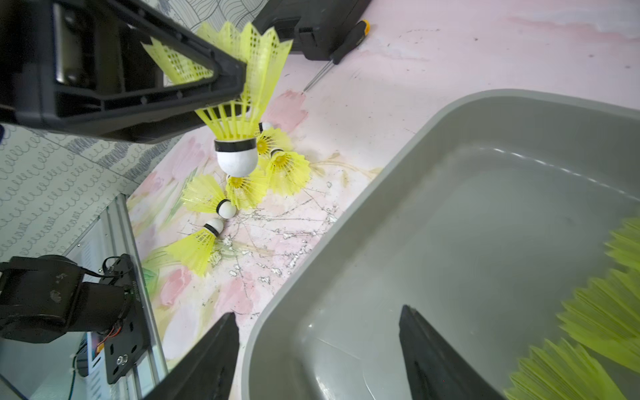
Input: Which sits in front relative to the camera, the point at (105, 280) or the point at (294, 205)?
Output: the point at (294, 205)
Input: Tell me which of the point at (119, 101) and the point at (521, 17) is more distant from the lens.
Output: the point at (521, 17)
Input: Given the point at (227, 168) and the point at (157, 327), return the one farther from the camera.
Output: the point at (157, 327)
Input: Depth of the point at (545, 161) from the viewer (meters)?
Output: around 0.21 m
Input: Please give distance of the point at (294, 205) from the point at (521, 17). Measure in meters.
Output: around 0.39 m
